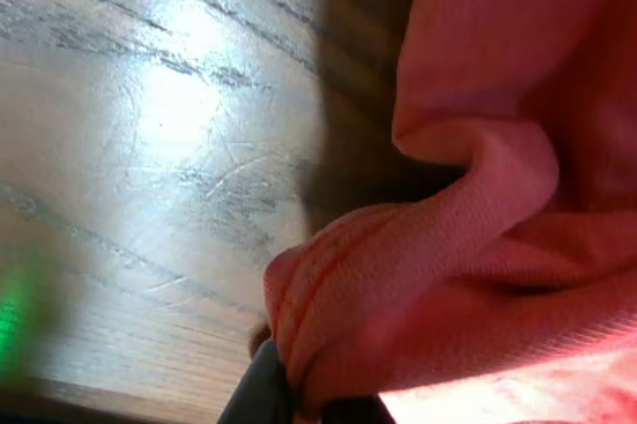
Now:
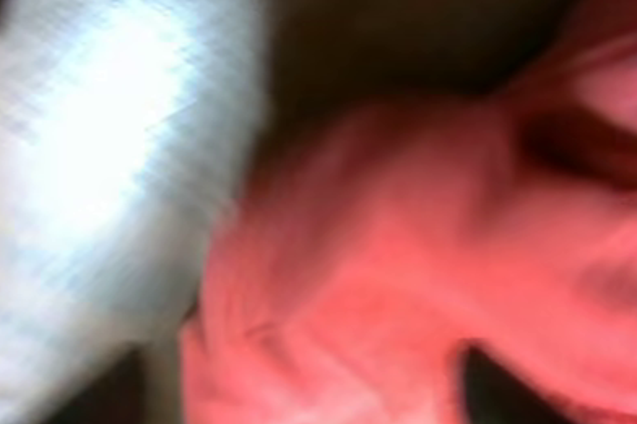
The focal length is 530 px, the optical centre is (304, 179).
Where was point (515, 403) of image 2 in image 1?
on the gripper
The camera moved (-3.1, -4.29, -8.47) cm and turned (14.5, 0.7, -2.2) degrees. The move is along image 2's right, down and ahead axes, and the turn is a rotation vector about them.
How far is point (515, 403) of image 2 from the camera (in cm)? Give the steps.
In image 1: it moves with the camera, so can't triangulate
Estimated depth ~ 7.0 cm
